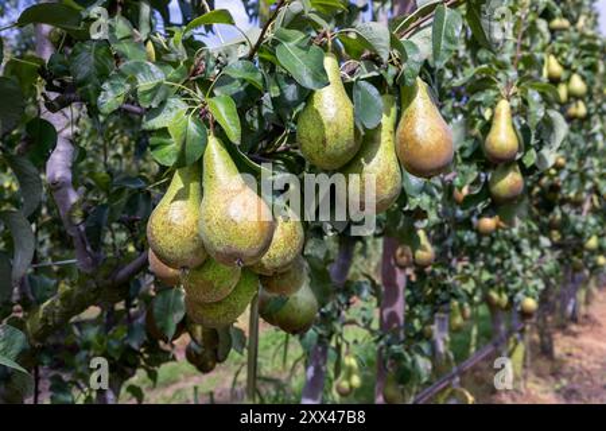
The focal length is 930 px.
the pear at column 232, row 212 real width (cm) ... 6.3
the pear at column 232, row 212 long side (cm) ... 12.5
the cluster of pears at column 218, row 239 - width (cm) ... 14.8
